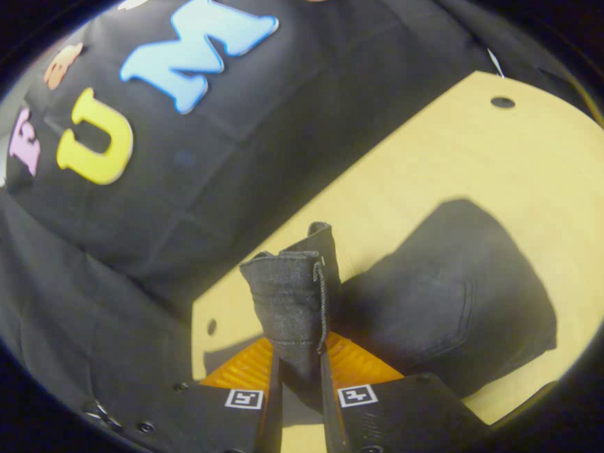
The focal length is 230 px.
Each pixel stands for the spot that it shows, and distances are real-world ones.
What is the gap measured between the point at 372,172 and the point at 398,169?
2.30 inches

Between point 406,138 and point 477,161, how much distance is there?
0.178 metres

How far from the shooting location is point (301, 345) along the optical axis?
3.90 inches

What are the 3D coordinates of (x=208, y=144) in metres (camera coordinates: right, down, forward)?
(-0.251, -0.252, 0.524)

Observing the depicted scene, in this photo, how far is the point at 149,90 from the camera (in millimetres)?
386

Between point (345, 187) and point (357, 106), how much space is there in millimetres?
308

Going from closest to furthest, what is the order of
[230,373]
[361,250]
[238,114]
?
[230,373] → [361,250] → [238,114]

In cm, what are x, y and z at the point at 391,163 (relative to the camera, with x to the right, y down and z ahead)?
(17.2, -13.8, 38.9)

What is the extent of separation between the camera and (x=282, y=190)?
665 mm

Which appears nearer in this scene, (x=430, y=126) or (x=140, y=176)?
(x=430, y=126)

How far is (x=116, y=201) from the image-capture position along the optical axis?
0.536m

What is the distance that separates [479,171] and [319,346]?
12.93 inches

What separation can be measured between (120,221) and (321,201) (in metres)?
0.671

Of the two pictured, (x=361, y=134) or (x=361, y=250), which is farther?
(x=361, y=134)

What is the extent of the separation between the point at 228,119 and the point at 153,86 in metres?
0.267

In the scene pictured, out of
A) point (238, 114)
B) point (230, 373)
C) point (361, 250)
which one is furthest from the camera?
point (238, 114)

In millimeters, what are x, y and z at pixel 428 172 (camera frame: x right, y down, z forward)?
(207, -101, 312)

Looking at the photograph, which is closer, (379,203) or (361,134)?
(379,203)

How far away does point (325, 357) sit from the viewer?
95 millimetres

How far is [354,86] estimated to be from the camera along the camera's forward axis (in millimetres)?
490

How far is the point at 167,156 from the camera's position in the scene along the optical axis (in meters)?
0.510

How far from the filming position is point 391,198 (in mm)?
346

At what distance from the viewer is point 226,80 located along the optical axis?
0.436 m
